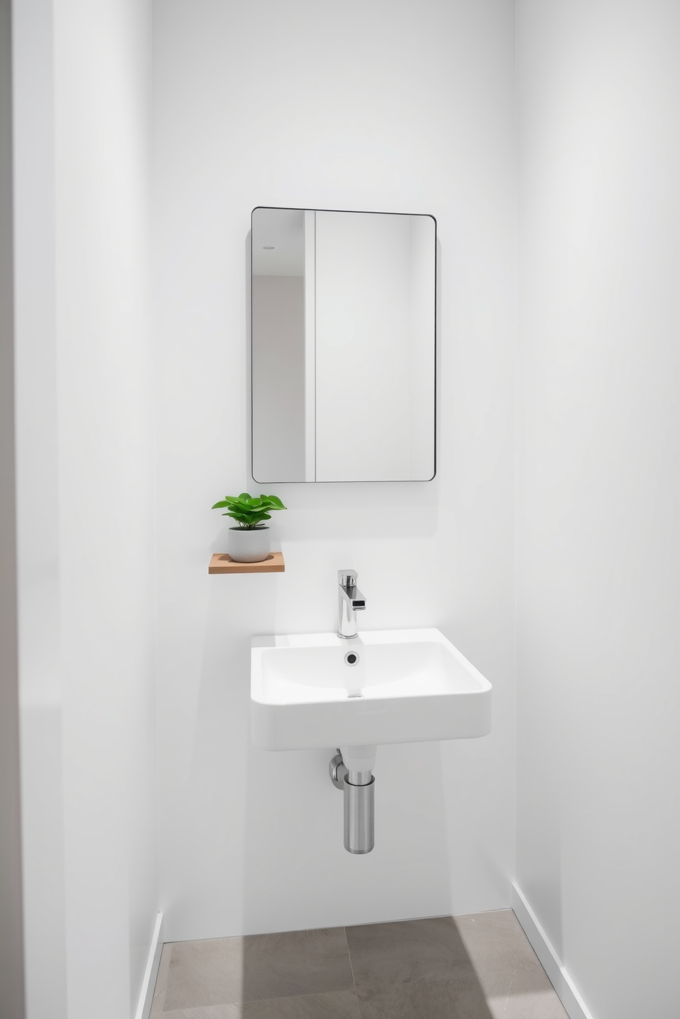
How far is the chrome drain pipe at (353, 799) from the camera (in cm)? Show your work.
Opposite edges: (354, 749), (352, 853)
Real size ≈ 25.7 cm
Size in the image = sqrt((354 - 352)^2 + (853 - 749)^2) = 104 px
Focal length ≈ 650 px
Distance = focal length * real size / size in the image = 650 * 25.7 / 104 = 160.6 cm
